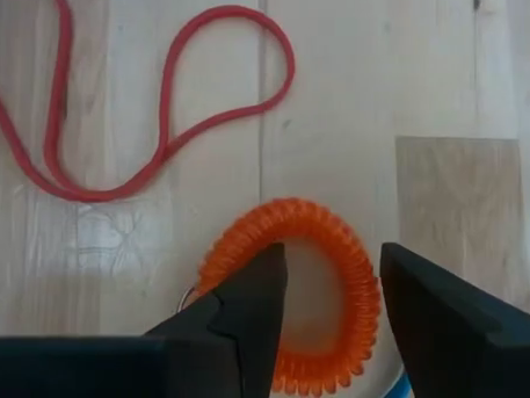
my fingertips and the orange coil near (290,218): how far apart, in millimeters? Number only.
22
